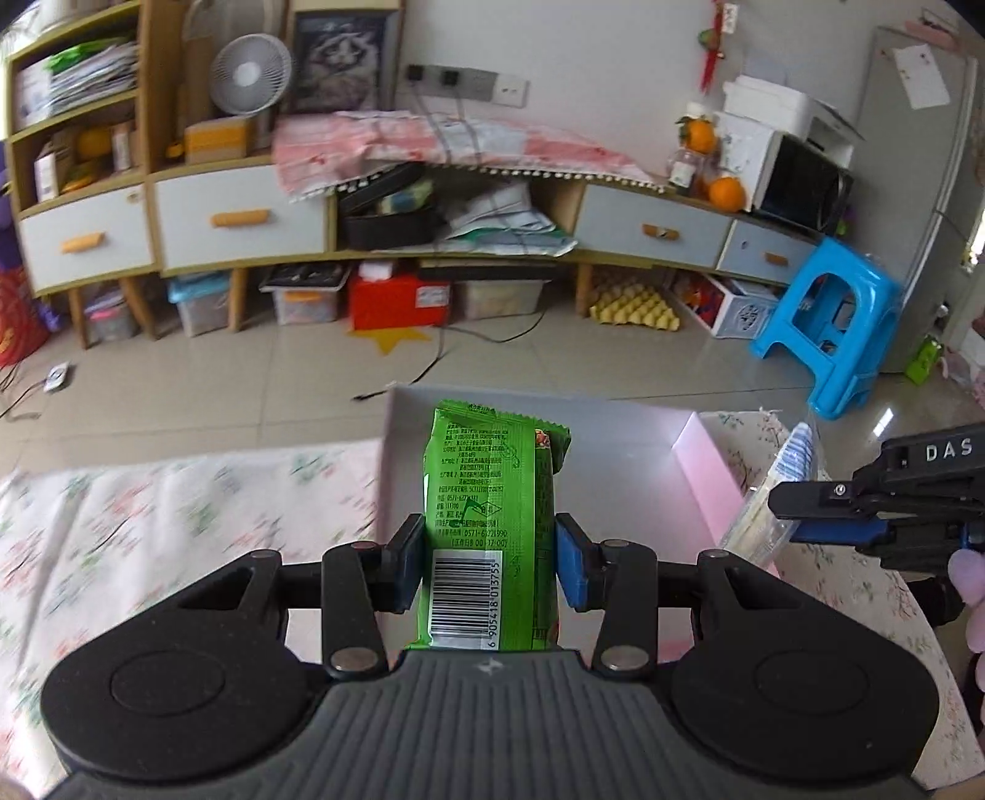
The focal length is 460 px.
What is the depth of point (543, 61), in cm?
90.0
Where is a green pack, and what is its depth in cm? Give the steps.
Position in the image: (490, 465)
Opposite edges: (426, 523), (553, 531)
Size in the image = sqrt((553 - 426)^2 + (531 - 523)^2) = 127 px
True size ≈ 3.7 cm
Depth = focal length * true size / size in the image = 460 * 3.7 / 127 = 13.4 cm
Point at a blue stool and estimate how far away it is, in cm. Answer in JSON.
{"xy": [843, 359], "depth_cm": 98.8}
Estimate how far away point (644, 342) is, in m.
1.159
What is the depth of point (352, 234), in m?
0.850
